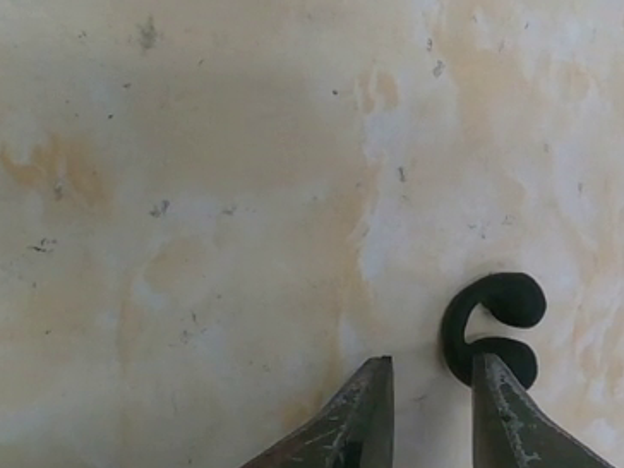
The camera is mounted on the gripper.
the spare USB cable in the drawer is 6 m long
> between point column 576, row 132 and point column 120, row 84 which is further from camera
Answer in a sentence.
Ranking point column 576, row 132 and point column 120, row 84 by depth, the farther comes out as point column 576, row 132.
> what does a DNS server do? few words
translates domain names to IP addresses
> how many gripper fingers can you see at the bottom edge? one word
Two
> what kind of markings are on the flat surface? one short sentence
It has tan and orange-brown blotches with small dark specks and scuffs.
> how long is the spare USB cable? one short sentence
The spare USB cable is 6 m long.
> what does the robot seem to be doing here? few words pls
reaching for a curved object
